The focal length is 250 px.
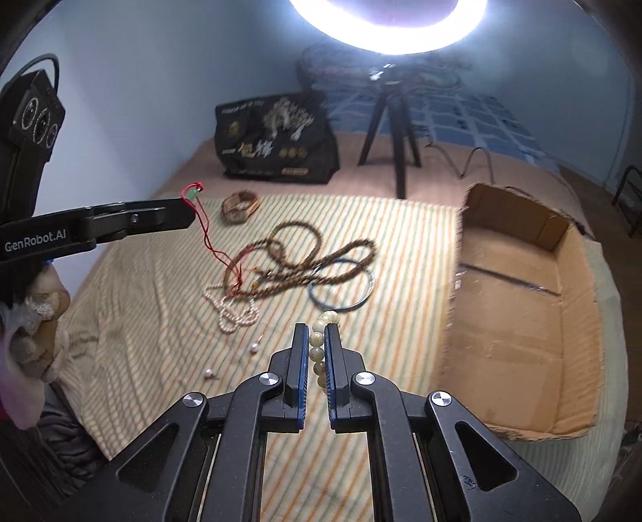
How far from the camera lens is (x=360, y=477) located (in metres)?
0.140

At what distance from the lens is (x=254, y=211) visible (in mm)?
363

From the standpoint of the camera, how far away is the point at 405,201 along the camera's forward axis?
1.053 ft

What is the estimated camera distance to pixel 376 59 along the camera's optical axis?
0.789 ft

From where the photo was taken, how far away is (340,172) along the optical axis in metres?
0.408

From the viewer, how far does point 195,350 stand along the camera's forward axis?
23.4 centimetres

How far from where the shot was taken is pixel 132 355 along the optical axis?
0.775ft

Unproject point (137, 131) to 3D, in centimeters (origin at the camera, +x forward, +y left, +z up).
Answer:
(39.8, 41.7, 31.5)

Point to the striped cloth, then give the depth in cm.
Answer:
[133,321], 26.7 cm

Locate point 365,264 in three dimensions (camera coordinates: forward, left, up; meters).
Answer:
(0.267, -0.054, 0.003)

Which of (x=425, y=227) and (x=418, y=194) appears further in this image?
(x=418, y=194)

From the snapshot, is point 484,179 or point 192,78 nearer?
point 484,179

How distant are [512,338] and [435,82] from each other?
1.041m

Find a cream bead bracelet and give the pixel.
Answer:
[317, 349]

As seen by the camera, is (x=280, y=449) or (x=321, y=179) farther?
(x=321, y=179)

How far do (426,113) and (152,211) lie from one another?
0.820m

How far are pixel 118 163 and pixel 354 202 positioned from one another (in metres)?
0.517

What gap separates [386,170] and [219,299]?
333 millimetres

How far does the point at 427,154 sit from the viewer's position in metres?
0.417
